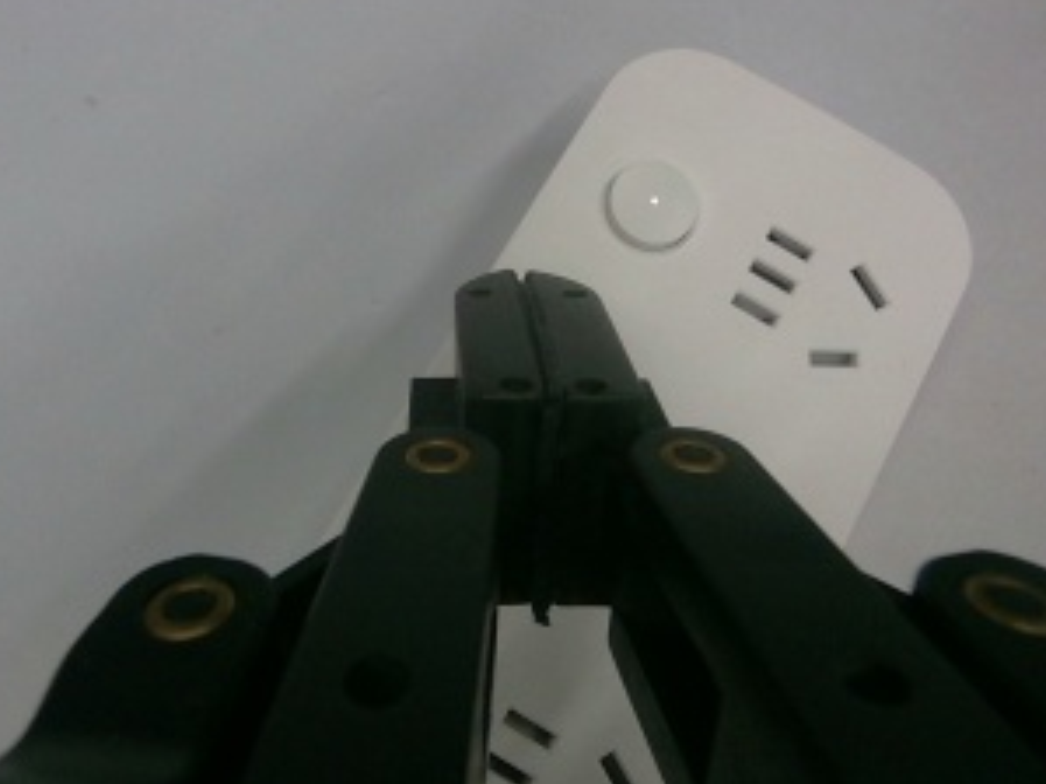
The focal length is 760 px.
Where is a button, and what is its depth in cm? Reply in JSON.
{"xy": [655, 201], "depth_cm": 12.3}
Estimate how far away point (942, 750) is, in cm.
4.5
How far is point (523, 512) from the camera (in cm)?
8.4
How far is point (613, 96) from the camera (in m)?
0.129
